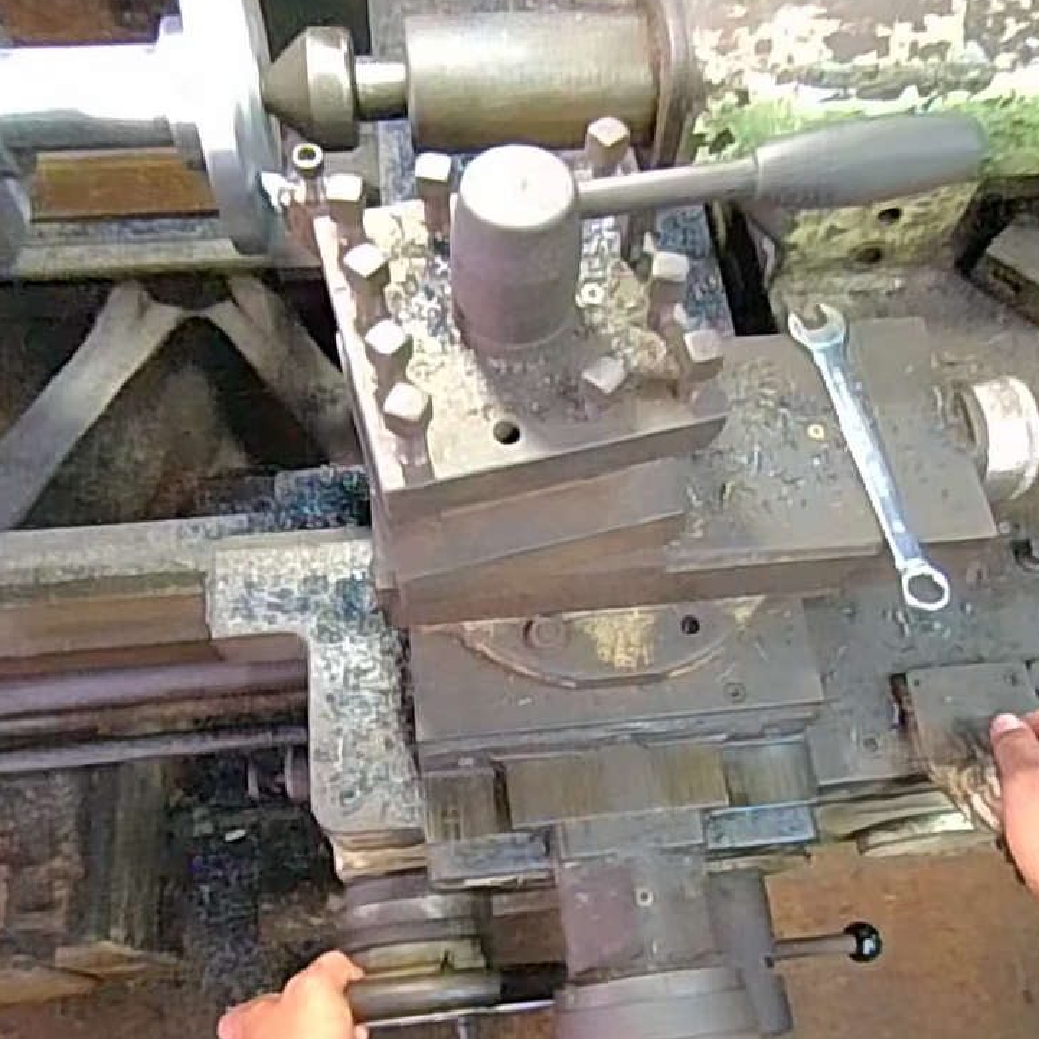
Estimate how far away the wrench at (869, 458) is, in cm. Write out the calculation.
Edge pixels: (815, 308), (933, 612)
Actual size parallel to the image plane: about 16.6 cm
Size in the image = sqrt((933 - 815)^2 + (612 - 308)^2) = 326 px
Focal length: about 1010 px
Depth = focal length * actual size / size in the image = 1010 * 16.6 / 326 = 51.4 cm
